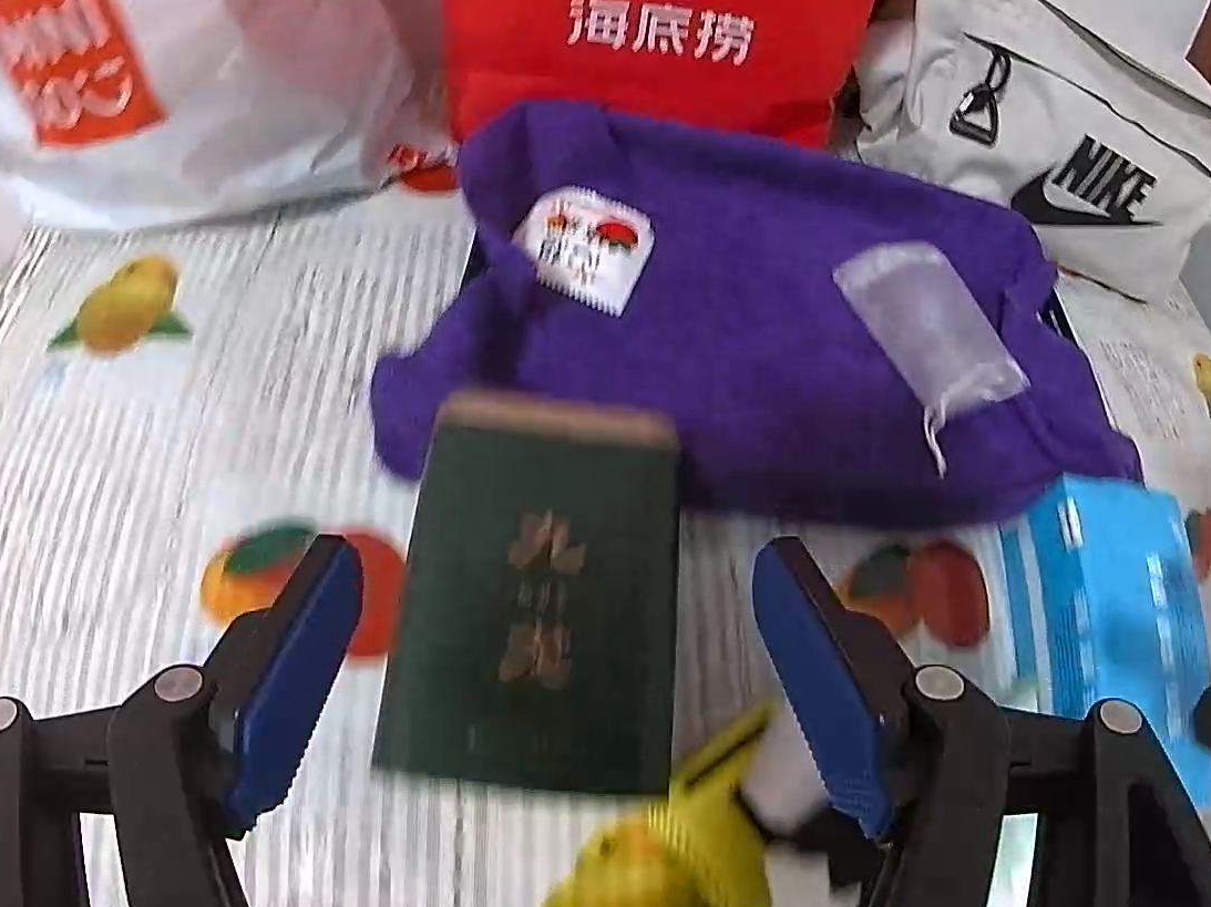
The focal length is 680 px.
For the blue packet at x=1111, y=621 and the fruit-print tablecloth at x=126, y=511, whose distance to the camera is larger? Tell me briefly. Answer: The fruit-print tablecloth.
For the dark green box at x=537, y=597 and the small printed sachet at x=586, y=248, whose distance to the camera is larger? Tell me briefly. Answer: The small printed sachet.
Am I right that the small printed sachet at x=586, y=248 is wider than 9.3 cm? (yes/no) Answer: no
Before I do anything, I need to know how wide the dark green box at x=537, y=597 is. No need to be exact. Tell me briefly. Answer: Looks like 8 cm.
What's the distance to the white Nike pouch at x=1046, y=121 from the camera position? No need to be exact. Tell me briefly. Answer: About 33 cm.
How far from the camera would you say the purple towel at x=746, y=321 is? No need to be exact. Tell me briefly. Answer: Close to 32 cm.
